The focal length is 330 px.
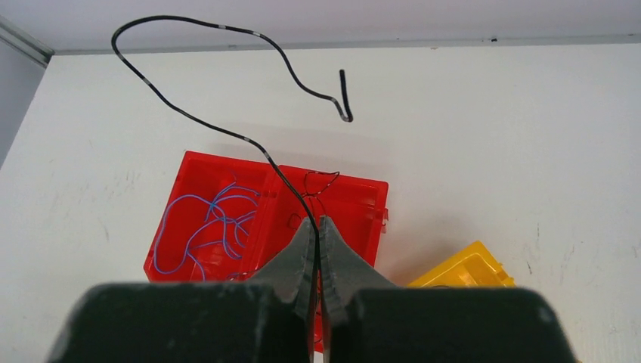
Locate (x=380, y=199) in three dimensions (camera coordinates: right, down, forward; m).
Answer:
(0.062, 0.018, 0.321)

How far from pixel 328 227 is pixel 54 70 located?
723 millimetres

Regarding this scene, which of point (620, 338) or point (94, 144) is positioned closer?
point (620, 338)

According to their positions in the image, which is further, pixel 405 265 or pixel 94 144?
pixel 94 144

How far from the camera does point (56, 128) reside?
0.560 metres

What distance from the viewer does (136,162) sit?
19.67 inches

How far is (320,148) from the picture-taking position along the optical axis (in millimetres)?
440

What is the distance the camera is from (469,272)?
299mm

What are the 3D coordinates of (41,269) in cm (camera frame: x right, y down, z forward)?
(-39.9, 12.9, 47.1)

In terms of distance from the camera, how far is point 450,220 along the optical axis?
0.376 m

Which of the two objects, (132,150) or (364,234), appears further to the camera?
(132,150)

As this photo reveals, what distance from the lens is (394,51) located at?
465mm

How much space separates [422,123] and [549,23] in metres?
0.203

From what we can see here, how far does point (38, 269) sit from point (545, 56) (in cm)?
75.6

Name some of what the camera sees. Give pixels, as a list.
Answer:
- long black cable (189, 113)

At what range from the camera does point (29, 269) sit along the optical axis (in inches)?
18.72

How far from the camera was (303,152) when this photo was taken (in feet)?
1.455

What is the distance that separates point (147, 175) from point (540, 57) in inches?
22.28
